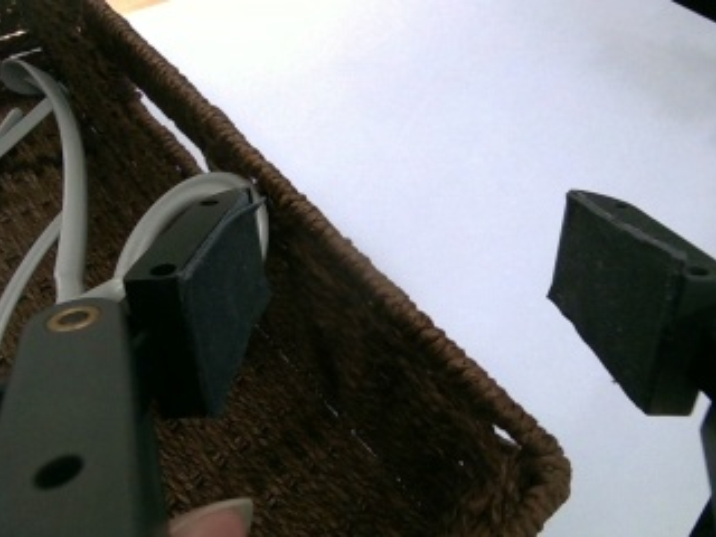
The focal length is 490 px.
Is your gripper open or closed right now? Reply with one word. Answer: Open
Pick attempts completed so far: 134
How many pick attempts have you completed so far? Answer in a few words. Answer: 134 pick attempts
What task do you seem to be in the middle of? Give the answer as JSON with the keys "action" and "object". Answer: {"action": "reaching to grasp", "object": "woven basket"}
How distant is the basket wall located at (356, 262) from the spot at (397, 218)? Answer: 6.6in
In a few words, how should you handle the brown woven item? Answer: Grip its rim gently, keep it level
